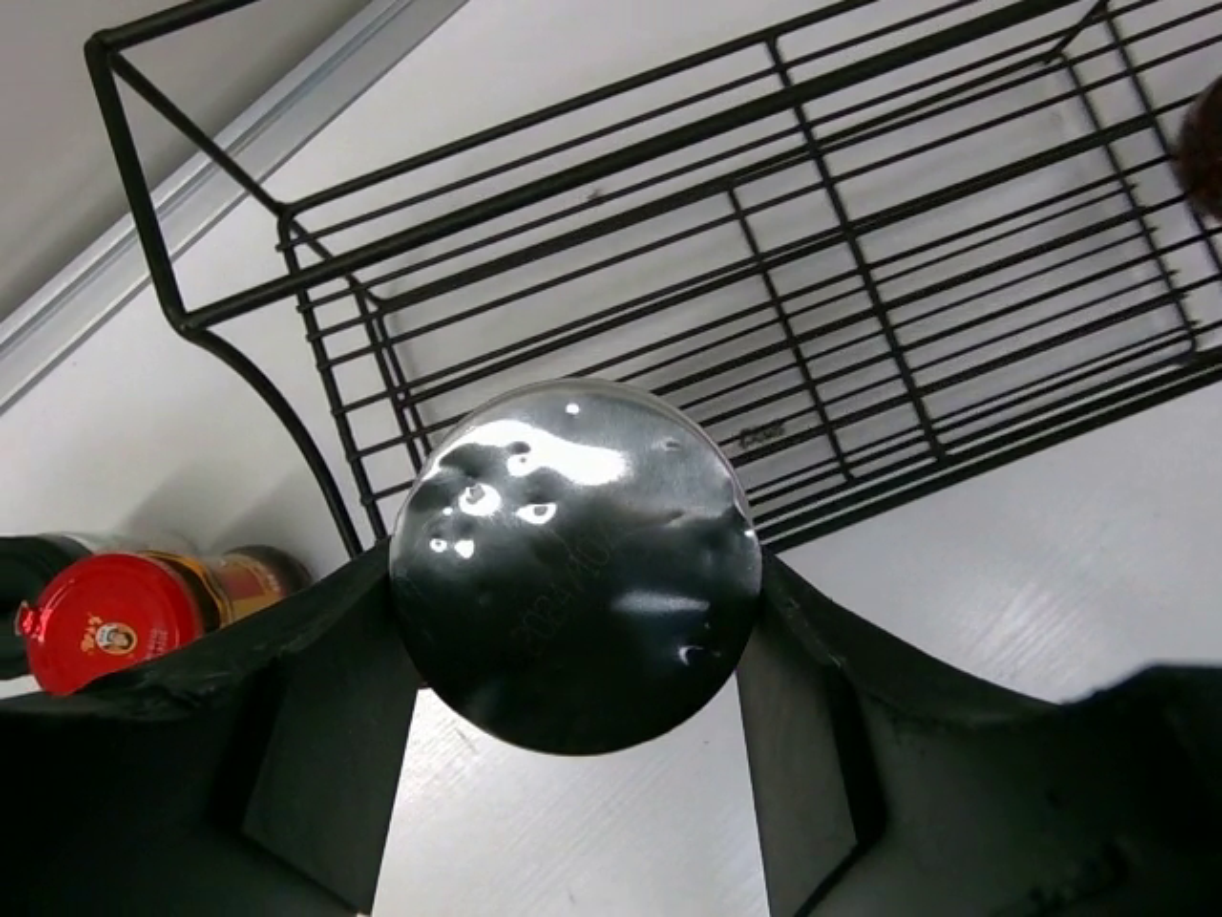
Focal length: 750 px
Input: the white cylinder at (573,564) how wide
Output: 2.2 in
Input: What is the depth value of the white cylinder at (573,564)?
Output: 4.3 in
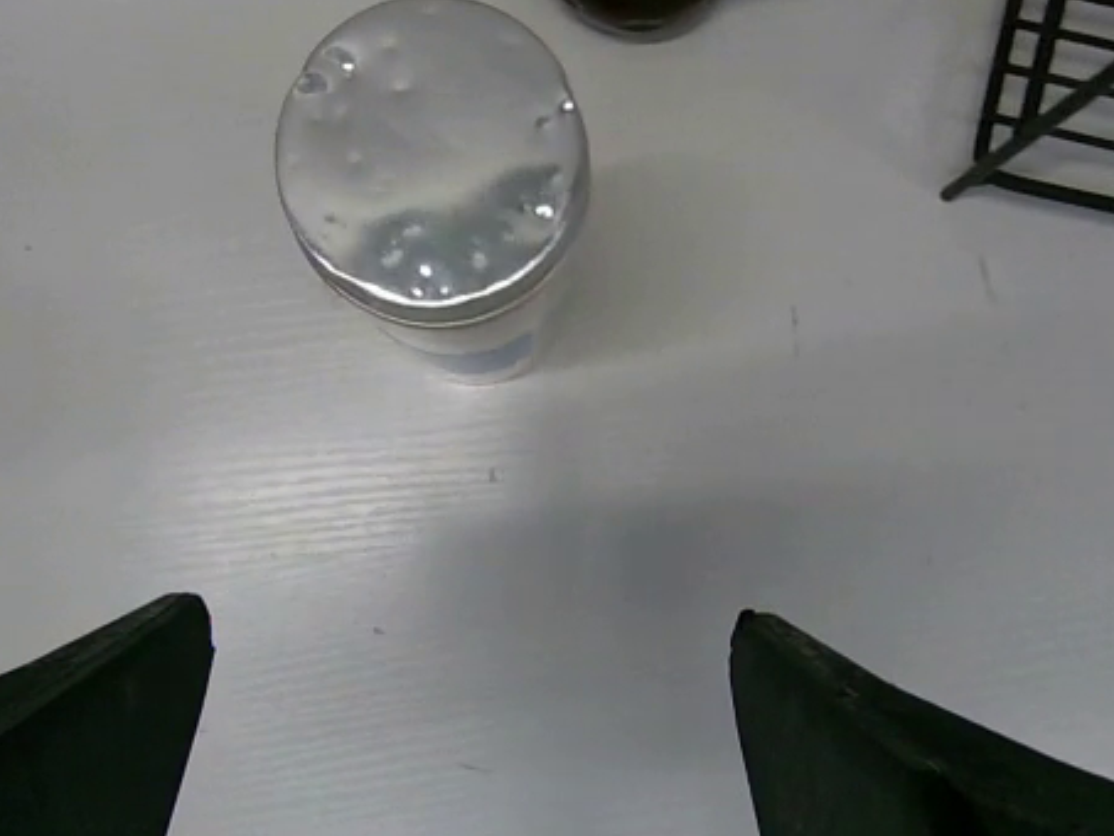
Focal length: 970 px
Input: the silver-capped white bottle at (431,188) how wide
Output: 2.2 in
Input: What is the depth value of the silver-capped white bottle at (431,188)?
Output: 6.5 in
